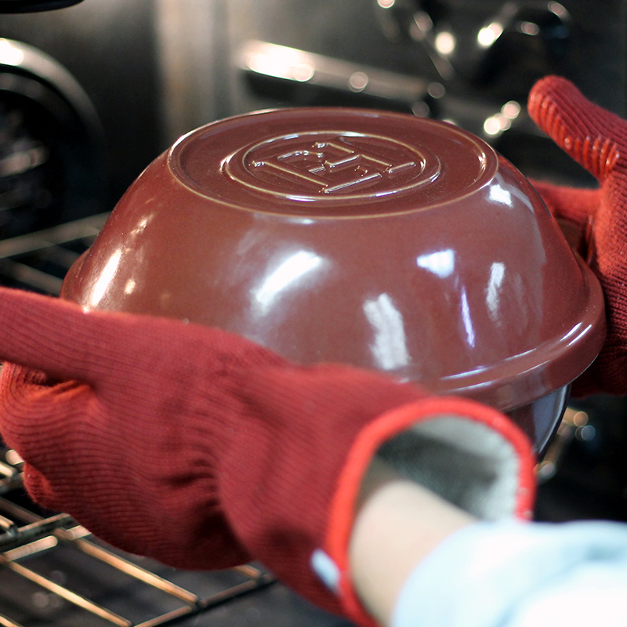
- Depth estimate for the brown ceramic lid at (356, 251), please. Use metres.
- 0.660m
